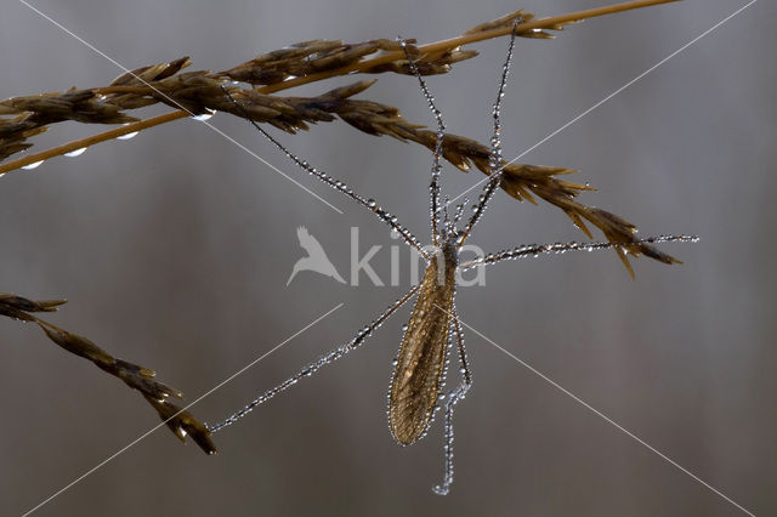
| point-to-point distance the crane fly seen at 431,291–pixel 420,337 (mm) | 5 |
| the crane fly camera distance (mm) | 83 |
| pixel 137,94 / pixel 296,72 distance (mm) | 13 |
| measured depth of pixel 420,337 (mm) | 83 |
